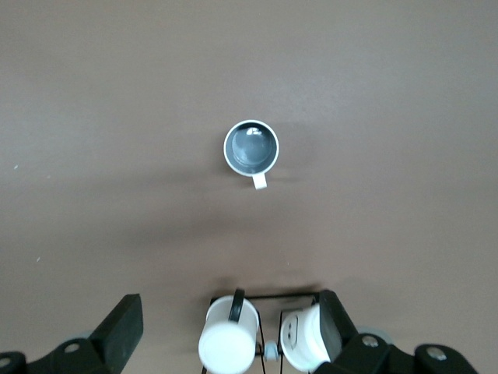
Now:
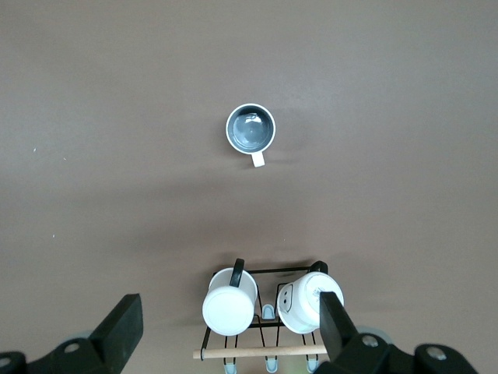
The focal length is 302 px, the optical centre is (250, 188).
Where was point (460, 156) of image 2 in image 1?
[480, 173]
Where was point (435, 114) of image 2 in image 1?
[453, 128]
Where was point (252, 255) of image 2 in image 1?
[253, 280]
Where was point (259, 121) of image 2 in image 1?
[260, 137]
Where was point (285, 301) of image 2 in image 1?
[289, 335]
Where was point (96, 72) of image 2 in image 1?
[81, 83]
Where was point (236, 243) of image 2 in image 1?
[235, 267]
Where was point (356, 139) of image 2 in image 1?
[367, 155]
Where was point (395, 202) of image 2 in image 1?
[409, 224]
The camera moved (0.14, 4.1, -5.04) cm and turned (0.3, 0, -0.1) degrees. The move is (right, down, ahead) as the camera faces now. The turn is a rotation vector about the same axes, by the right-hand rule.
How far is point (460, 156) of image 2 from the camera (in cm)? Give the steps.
Match in image 1: (480, 173)
Lens distortion: small
Corrected for the turn = (480, 173) rotated by (-0.3, 0, 0.1) degrees = (480, 175)
Parallax in x = 480 - 460 = 20 px
Pixels from centre = 480 - 250 = 230 px
Depth = (focal length · move right - pixels from centre · move ahead) / parallax = (302 · 0.14 - 230 · (-5.04)) / 20 = (42.28 - (-1159.2)) / 20 = 1201.48 / 20 = 60.1 cm
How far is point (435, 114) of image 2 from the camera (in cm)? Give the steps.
Match in image 1: (453, 128)
Lens distortion: small
Corrected for the turn = (453, 128) rotated by (-0.3, 0, 0.1) degrees = (453, 130)
Parallax in x = 453 - 435 = 18 px
Pixels from centre = 453 - 250 = 203 px
Depth = (focal length · move right - pixels from centre · move ahead) / parallax = (302 · 0.14 - 203 · (-5.04)) / 18 = (42.28 - (-1023.12)) / 18 = 1065.4 / 18 = 59.2 cm
